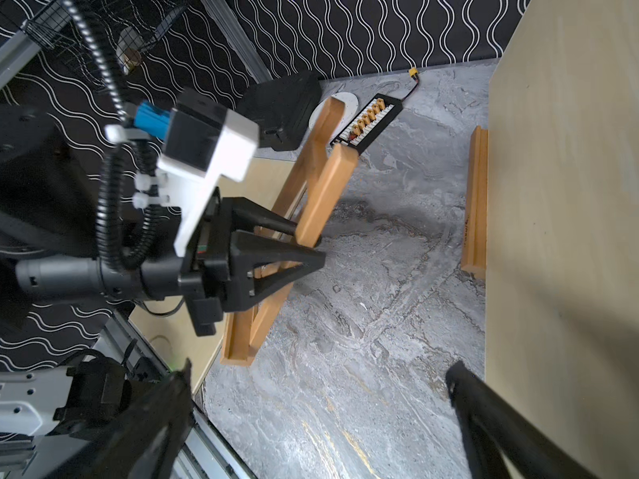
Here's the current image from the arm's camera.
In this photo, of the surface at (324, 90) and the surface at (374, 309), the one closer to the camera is the surface at (374, 309).
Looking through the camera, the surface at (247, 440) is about 15 inches away.
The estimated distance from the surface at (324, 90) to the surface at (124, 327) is 28 inches.
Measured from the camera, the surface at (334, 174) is 8 inches away.
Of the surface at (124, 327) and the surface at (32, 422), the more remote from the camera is the surface at (124, 327).
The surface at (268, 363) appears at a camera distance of 16 inches.
